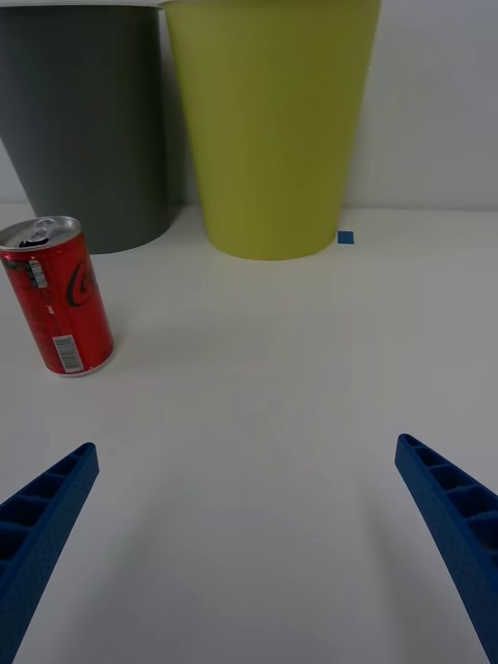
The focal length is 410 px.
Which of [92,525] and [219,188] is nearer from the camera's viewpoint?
[92,525]

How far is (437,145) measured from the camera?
19.98 inches

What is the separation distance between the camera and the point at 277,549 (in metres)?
0.19

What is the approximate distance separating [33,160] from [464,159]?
1.660 ft

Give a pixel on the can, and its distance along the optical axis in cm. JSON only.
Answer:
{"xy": [57, 296], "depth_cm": 25.7}

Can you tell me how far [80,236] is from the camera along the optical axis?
10.13 inches

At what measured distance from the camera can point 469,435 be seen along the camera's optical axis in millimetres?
245

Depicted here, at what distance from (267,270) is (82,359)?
213mm

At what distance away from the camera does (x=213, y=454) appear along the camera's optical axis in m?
0.24

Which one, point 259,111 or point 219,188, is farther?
point 219,188

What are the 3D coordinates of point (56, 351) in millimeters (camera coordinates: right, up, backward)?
(-129, -11, -279)

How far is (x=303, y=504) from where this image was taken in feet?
0.70

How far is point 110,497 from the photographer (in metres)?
0.22

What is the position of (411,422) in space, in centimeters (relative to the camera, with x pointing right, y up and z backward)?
(10.5, -5.5, -25.5)

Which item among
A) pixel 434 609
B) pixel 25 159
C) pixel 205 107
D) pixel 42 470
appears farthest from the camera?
pixel 25 159

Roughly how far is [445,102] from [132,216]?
0.39m

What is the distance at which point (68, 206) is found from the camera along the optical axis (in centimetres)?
43.5

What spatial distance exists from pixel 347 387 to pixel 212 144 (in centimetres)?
26.0
